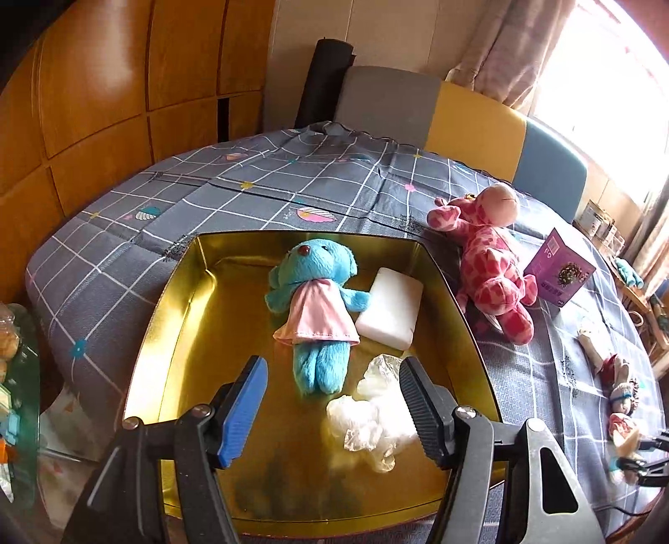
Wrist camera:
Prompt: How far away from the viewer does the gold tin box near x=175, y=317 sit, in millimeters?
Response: 221

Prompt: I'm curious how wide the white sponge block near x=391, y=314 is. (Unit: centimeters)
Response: 5.3

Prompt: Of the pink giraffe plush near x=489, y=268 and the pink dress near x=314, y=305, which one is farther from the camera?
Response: pink giraffe plush

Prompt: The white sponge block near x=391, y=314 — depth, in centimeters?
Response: 25.3

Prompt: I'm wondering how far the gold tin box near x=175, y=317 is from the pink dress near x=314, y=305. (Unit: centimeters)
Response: 14.1

